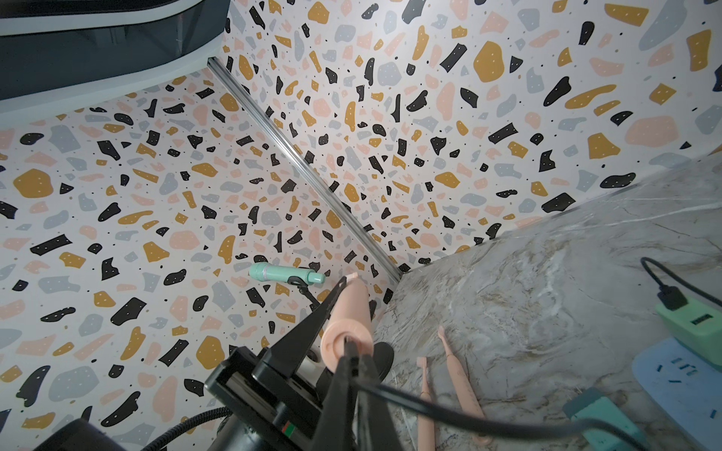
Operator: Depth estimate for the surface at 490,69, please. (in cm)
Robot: Estimated at 50.5 centimetres.
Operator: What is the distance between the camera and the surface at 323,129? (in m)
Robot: Around 0.778 metres.
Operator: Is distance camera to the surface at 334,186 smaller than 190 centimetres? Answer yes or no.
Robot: yes
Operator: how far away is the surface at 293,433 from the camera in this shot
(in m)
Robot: Its depth is about 0.140 metres.
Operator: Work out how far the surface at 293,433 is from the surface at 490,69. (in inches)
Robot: About 24.3 inches, straight-line.
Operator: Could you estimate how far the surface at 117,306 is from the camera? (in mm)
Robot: The surface at 117,306 sits about 528 millimetres away.
